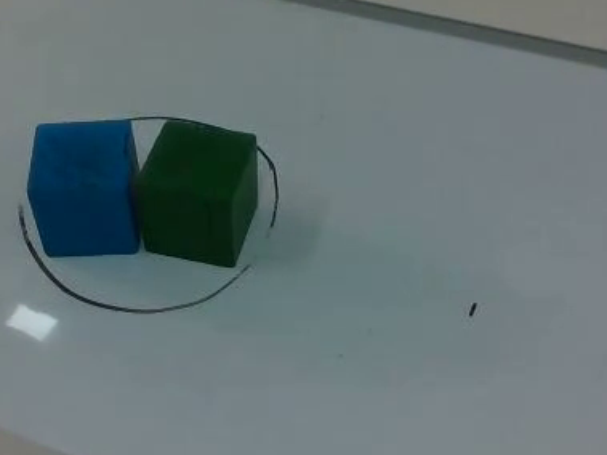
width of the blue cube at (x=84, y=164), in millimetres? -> Around 50 mm, I'd say.
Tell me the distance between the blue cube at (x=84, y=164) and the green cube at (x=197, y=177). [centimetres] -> Best guess: 5.7 cm.
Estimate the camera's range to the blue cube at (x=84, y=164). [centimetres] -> Close to 47.6 cm.
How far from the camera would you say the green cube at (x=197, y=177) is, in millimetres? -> About 465 mm from the camera.
